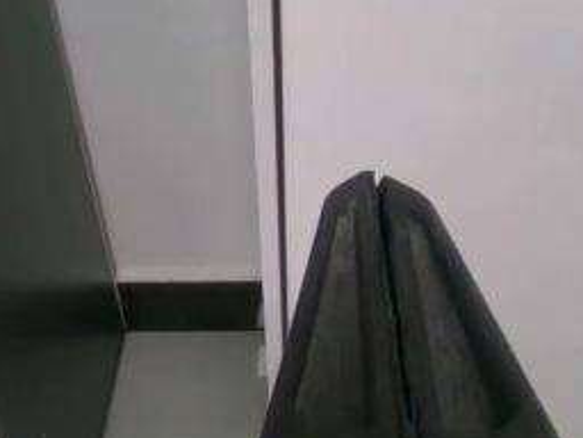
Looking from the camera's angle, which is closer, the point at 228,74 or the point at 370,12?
the point at 370,12

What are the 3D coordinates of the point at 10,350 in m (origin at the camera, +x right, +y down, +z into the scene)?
(-0.185, 0.087, 0.492)

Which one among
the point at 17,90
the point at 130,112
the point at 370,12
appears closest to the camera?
the point at 370,12

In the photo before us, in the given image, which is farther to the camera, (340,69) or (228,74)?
(228,74)

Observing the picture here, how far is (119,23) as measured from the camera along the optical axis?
0.580 m

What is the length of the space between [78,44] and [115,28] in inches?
1.31

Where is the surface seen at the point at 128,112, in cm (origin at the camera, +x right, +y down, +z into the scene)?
(-13.7, -8.9, 63.2)

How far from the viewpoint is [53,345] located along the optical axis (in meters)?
0.575

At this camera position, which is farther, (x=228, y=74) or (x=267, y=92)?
(x=228, y=74)

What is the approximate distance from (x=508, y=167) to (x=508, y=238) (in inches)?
1.73

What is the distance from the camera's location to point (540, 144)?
32.7 centimetres

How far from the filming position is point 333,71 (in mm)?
308

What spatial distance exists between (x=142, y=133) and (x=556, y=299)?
390 mm

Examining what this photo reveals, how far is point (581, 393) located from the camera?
44.2 cm

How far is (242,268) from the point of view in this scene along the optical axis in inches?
29.29

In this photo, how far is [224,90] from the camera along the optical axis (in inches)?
24.23

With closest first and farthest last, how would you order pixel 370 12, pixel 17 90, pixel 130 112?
pixel 370 12
pixel 17 90
pixel 130 112

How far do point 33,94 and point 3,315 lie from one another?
15.9 cm

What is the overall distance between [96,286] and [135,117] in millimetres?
167

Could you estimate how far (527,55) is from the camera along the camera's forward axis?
30.0 cm

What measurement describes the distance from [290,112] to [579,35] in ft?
0.403

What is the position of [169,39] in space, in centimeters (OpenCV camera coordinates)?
(-9.5, -14.0, 58.9)

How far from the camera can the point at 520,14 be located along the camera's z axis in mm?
289
